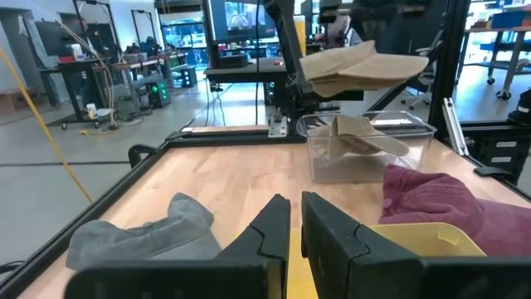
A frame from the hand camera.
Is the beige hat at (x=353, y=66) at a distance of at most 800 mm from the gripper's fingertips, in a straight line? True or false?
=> true
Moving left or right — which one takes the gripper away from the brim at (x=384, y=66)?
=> left
